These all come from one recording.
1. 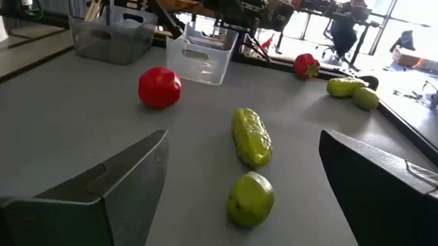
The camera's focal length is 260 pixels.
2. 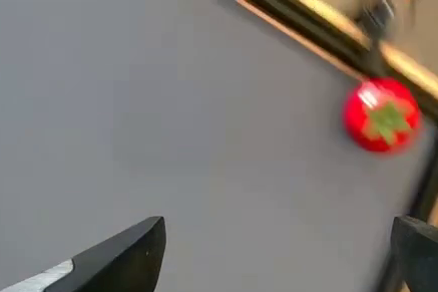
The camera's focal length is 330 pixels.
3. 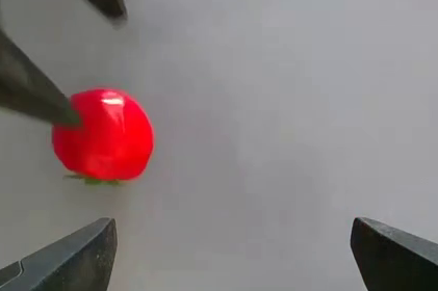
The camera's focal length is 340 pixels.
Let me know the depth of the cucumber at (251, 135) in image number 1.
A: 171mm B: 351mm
B
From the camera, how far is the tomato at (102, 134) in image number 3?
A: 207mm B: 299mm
A
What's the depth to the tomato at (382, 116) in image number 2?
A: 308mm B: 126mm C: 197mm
A
